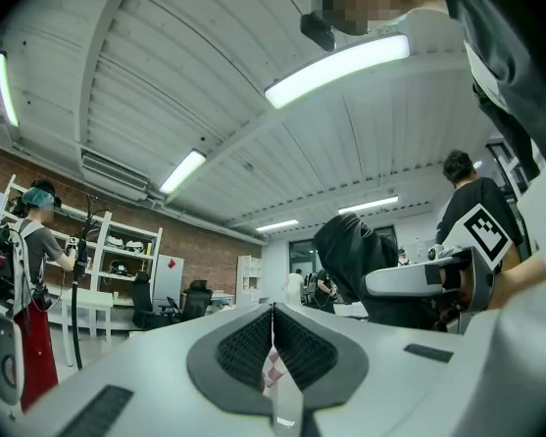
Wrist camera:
> What's the distance between the umbrella located at [353, 256] and pixel [249, 177] (meters)? Number only.
2.72
> What's the distance between pixel [254, 152] and pixel [262, 297] (meters)? Number only.
4.33
> What's the distance between pixel [233, 234] and pixel [315, 180] (meters)? Number only.
3.03
> What's the distance between pixel [342, 179] and pixel [320, 143] (meters)? Number only.
1.03
> Which lies at a shorter distance from the camera: pixel [249, 177] or the umbrella located at [353, 256]?
umbrella located at [353, 256]
> closer to camera: pixel [342, 179] or pixel [262, 297]?
pixel [342, 179]
